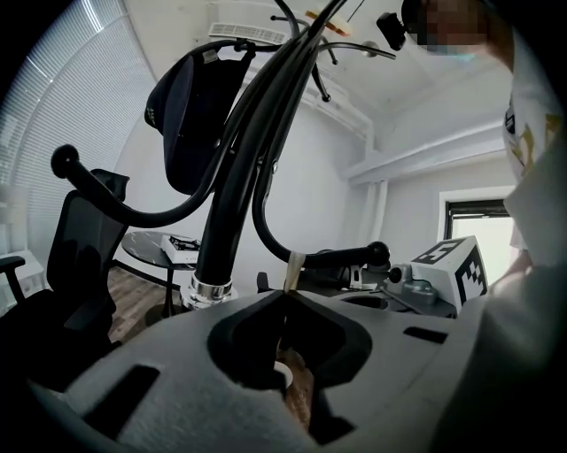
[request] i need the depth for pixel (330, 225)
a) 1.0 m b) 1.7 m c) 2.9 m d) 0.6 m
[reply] b
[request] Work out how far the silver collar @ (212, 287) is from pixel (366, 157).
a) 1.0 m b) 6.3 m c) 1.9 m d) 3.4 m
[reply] c
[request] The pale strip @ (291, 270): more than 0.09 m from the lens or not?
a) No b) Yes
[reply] b
